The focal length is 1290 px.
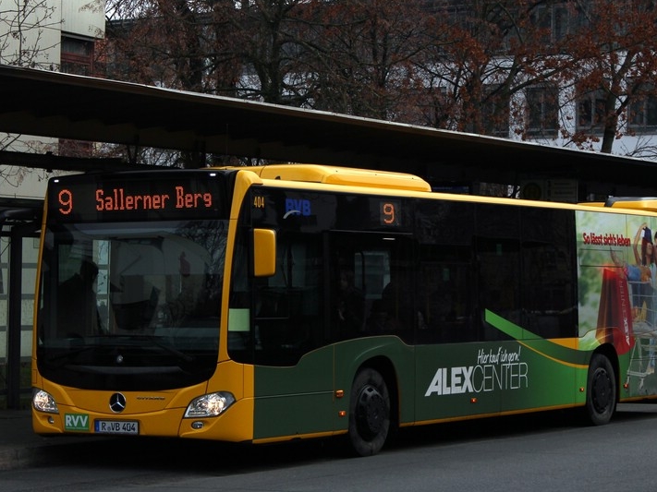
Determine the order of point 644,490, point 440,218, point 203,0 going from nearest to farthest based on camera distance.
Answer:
point 644,490 → point 440,218 → point 203,0

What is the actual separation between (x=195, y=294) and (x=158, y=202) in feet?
3.26

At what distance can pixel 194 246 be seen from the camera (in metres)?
11.7

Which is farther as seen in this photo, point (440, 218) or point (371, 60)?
point (371, 60)

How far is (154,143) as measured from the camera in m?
16.7

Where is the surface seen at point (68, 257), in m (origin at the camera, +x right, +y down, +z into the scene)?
(-2.47, 0.11, 12.28)

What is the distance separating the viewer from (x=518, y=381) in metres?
15.3

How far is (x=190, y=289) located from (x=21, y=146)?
18.9 metres

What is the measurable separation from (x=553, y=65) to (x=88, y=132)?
14.4 meters

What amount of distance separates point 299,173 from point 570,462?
3.81 m

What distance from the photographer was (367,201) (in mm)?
13086

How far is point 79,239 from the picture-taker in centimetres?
1227

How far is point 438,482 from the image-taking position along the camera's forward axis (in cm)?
1086

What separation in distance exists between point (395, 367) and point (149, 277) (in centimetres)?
298

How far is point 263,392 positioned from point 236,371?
387mm

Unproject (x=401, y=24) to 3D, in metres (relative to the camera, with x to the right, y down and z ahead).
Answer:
(1.46, -4.42, 25.64)

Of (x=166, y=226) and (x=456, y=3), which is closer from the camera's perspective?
(x=166, y=226)

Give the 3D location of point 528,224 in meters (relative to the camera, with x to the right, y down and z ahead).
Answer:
(2.43, -0.26, 15.68)

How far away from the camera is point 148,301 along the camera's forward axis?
460 inches

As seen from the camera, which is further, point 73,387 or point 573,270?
point 573,270

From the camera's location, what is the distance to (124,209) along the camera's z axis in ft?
39.6

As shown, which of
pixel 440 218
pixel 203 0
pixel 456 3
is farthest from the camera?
pixel 456 3

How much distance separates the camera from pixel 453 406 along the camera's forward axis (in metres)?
14.2
